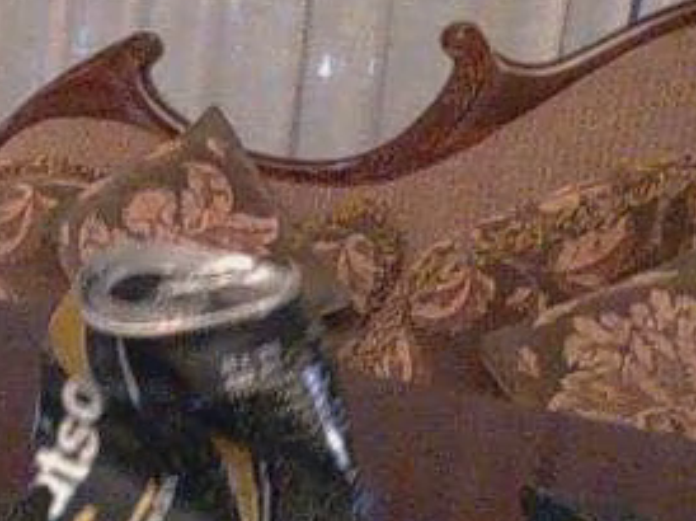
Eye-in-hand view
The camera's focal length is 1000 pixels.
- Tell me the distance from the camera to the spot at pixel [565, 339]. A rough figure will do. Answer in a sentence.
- In camera coordinates, the spot at pixel [565, 339] has a depth of 4 ft.
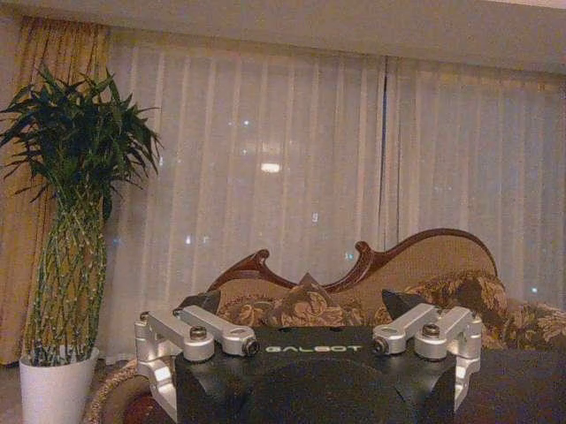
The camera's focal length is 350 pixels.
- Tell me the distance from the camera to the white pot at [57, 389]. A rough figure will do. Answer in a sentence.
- In camera coordinates, the white pot at [57, 389] has a depth of 5 ft.
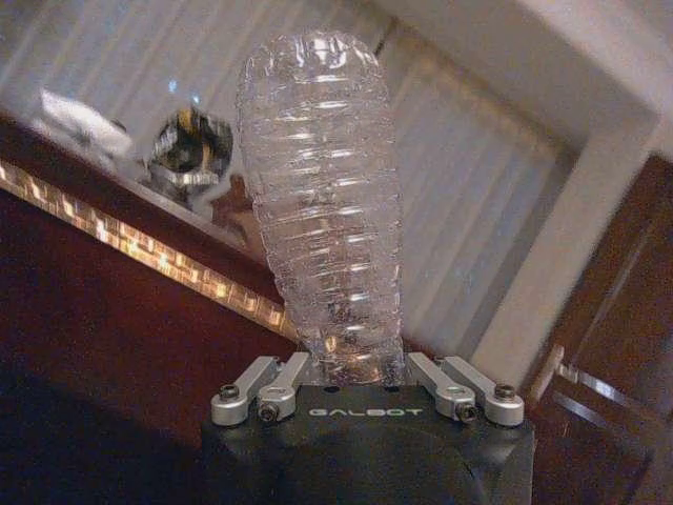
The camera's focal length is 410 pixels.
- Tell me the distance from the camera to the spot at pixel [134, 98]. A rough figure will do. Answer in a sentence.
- In camera coordinates, the spot at pixel [134, 98] has a depth of 8 ft.
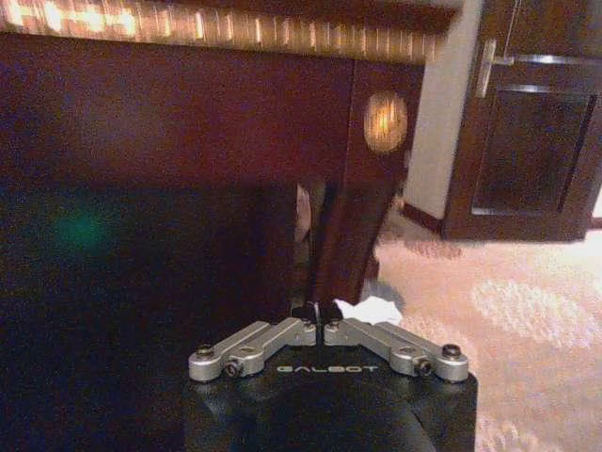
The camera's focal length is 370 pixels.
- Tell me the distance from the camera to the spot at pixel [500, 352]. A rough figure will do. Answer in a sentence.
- In camera coordinates, the spot at pixel [500, 352] has a depth of 4 ft.
